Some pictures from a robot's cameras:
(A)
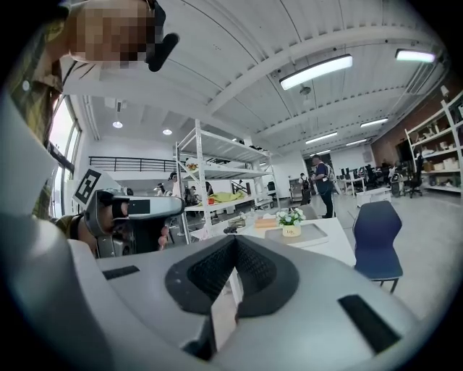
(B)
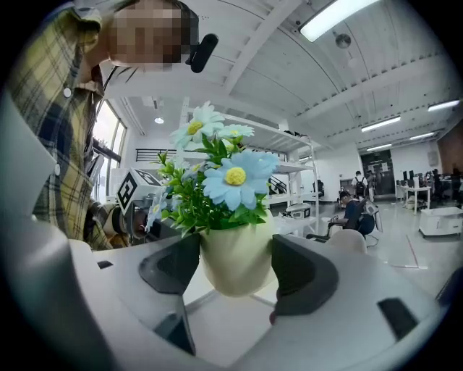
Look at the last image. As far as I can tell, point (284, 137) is 4.3 feet from the camera.
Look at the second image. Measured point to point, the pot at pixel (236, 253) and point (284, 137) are 5.0 feet apart.
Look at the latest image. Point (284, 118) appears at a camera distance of 5.0 feet.
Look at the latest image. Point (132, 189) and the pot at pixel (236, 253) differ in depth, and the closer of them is the pot at pixel (236, 253).
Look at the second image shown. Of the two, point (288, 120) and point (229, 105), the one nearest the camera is point (229, 105).
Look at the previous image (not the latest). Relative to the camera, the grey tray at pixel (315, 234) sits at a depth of 1.8 feet.
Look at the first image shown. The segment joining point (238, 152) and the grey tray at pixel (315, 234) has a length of 5.8 feet.
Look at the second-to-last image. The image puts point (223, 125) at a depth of 7.8 feet.
